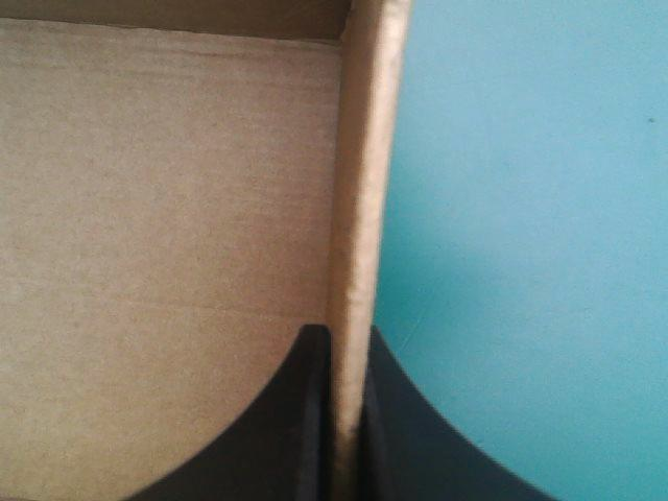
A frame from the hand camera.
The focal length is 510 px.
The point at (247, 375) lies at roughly 178 millimeters from the camera.
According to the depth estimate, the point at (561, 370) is 176 millimeters from the camera.
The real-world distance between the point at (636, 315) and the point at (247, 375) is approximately 132 millimeters.
